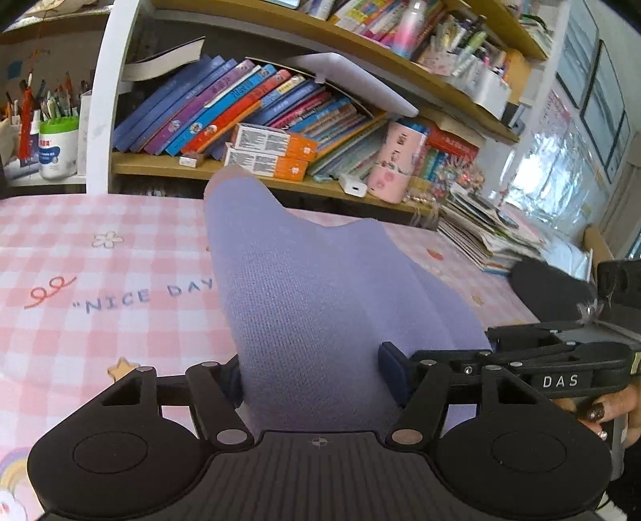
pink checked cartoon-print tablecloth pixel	(100, 280)
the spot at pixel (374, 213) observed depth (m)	0.647
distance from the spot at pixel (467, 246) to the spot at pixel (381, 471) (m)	0.671
